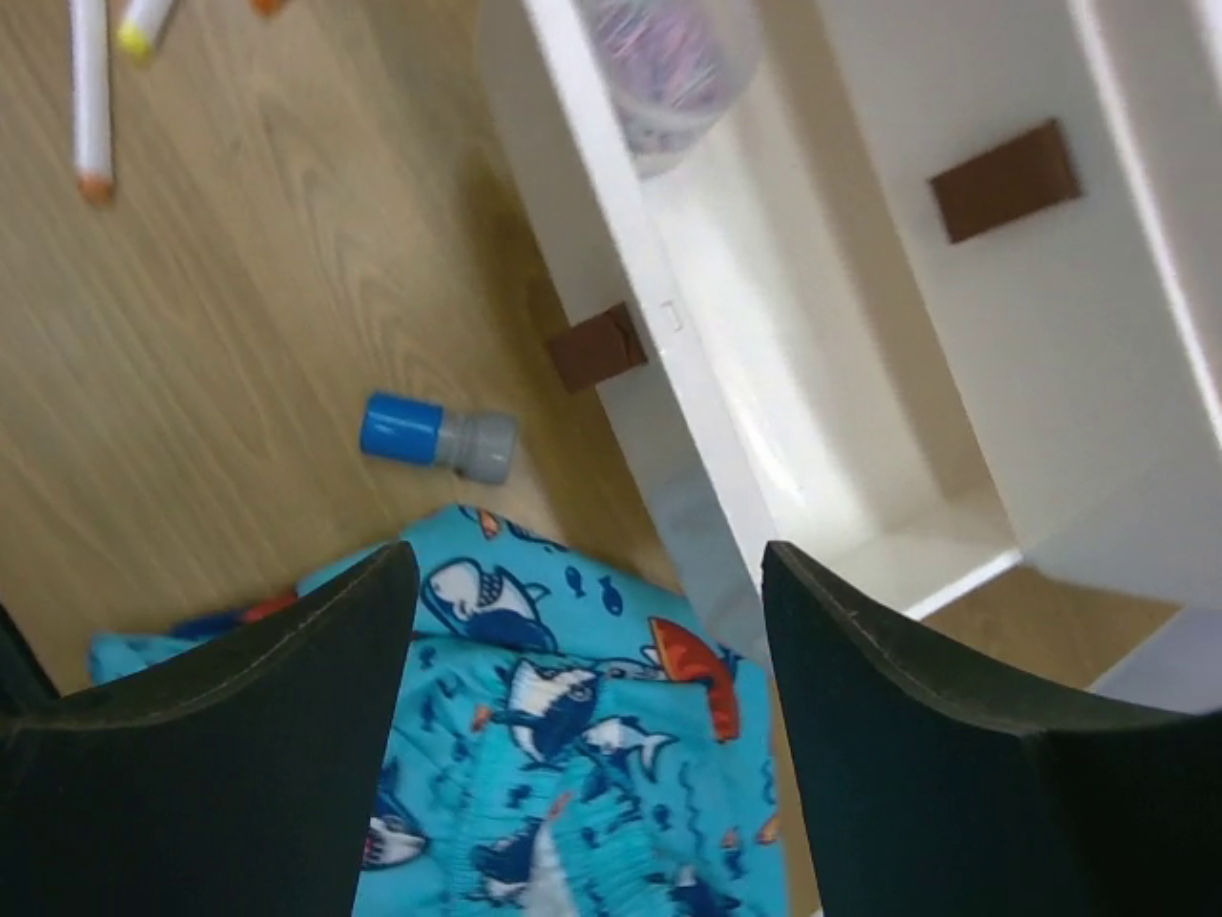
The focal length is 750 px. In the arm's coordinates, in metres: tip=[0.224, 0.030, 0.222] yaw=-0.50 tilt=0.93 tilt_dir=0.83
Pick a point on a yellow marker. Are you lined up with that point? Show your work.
Yellow marker: pixel (134, 33)
Spot straight below the gripper: (469, 518)
Error right in the image ≈ -0.134 m
Error up in the image ≈ 0.199 m
Image right, in the arm's axes = (cos(yaw), sin(yaw)) = (cos(-0.50), sin(-0.50)) = (0.878, -0.479)
Image up, in the arm's axes = (-sin(yaw), cos(yaw)) = (0.479, 0.878)
Move = error right * image right + error up * image up = -0.134 * (0.878, -0.479) + 0.199 * (0.479, 0.878) = (-0.022, 0.239) m
Target = tip + move = (0.224, 0.030) + (-0.022, 0.239) = (0.202, 0.269) m
Length of the move = sqrt((-0.022)^2 + 0.239^2) = 0.240 m
Lined up (within 0.02 m)? 0.240 >= 0.02, so no
